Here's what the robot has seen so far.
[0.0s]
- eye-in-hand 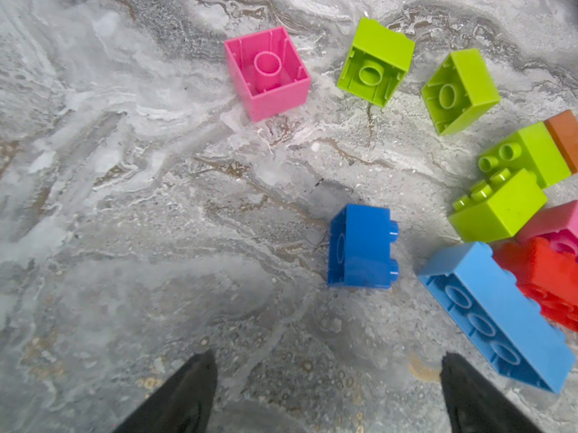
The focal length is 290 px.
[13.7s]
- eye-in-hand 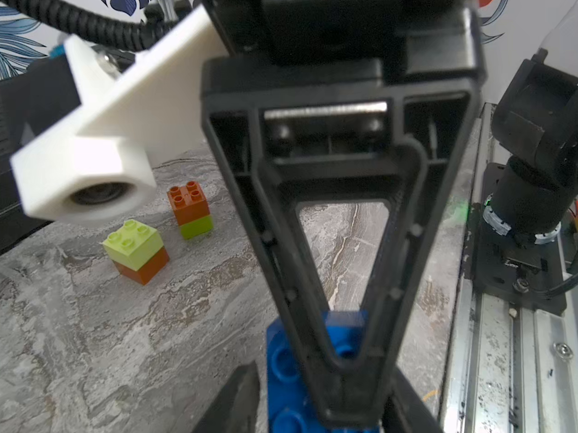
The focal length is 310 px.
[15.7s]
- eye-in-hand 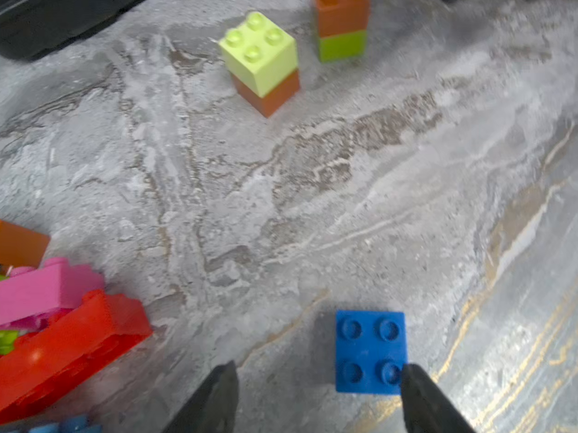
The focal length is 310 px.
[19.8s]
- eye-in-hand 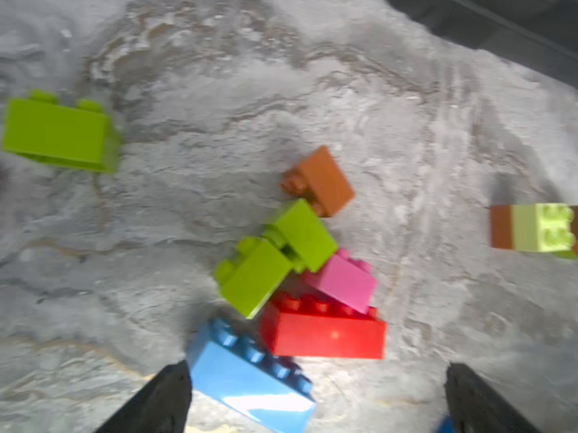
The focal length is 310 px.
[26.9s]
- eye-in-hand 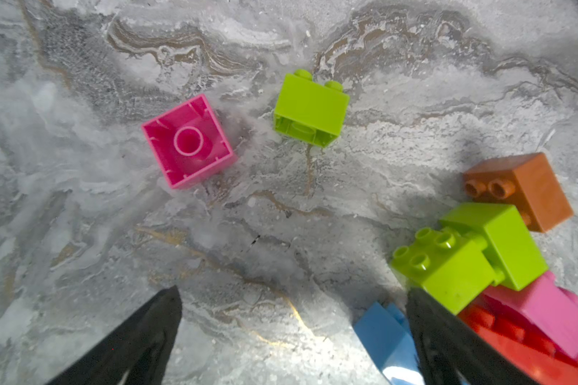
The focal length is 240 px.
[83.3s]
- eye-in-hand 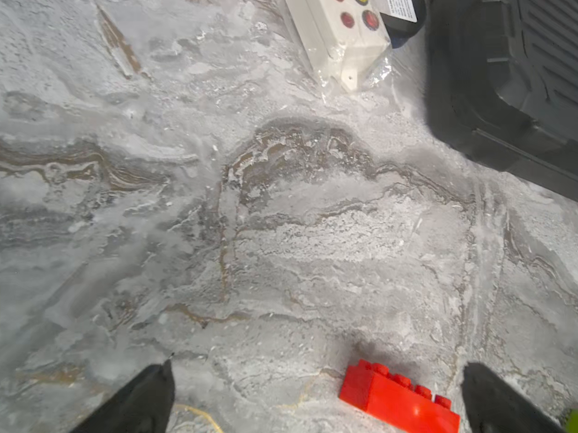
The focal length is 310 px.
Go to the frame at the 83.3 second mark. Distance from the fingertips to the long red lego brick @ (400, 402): 102mm.
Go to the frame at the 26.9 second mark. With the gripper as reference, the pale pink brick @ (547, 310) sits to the right.
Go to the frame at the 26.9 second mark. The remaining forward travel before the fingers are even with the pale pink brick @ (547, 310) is 8mm.
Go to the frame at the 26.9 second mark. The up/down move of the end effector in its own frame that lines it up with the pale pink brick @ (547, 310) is 17mm down.
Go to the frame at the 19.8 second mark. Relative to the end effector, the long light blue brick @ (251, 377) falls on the left.
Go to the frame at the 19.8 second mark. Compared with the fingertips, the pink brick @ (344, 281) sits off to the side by 15mm to the right.
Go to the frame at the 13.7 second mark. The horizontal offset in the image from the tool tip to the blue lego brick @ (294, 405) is 7mm to the left.
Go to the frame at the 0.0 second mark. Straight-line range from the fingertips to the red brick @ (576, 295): 124mm.
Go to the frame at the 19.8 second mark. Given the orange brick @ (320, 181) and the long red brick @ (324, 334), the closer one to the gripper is the long red brick.
